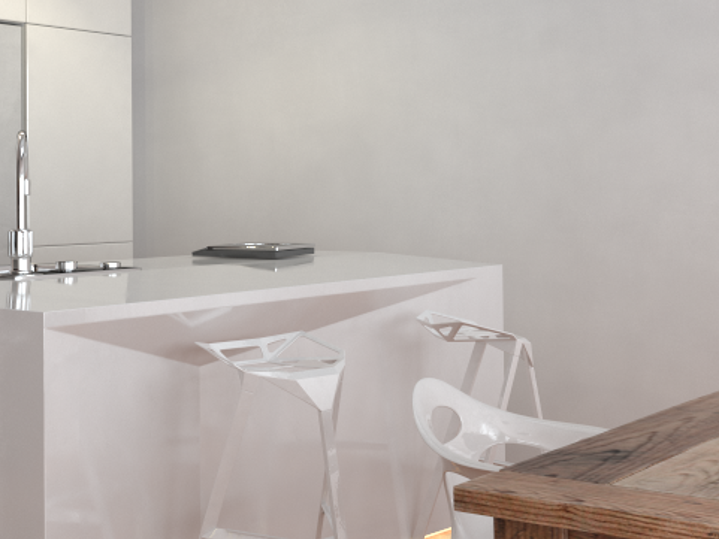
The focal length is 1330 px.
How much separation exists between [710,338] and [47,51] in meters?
2.79

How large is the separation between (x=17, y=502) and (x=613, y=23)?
2.94m

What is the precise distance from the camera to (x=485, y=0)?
5.11 m

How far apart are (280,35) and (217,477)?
2907 mm

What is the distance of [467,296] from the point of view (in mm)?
4396

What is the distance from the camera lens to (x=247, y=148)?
227 inches

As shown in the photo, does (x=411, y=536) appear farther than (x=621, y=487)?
Yes

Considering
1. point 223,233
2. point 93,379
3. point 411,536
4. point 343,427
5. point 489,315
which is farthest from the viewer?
point 223,233

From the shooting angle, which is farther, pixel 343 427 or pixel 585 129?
pixel 585 129

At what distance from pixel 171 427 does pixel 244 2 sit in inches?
114

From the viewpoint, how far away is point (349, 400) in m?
3.92

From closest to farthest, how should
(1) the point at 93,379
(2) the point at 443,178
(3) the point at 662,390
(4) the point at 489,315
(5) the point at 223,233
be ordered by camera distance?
(1) the point at 93,379
(4) the point at 489,315
(3) the point at 662,390
(2) the point at 443,178
(5) the point at 223,233

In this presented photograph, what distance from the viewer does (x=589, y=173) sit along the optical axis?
4930 mm

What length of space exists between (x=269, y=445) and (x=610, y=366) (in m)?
1.72

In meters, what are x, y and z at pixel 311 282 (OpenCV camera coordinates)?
(-0.13, 0.04, 3.68)

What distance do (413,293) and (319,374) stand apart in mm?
998

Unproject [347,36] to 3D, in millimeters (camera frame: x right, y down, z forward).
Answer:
(-48, -965, 5458)

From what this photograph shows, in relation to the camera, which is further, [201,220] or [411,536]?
[201,220]

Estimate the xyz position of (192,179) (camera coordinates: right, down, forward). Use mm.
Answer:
(-756, -404, 5955)

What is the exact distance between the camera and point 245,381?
10.2 feet

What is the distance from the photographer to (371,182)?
544 centimetres

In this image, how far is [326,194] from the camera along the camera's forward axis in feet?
18.2

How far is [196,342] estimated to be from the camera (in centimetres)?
320
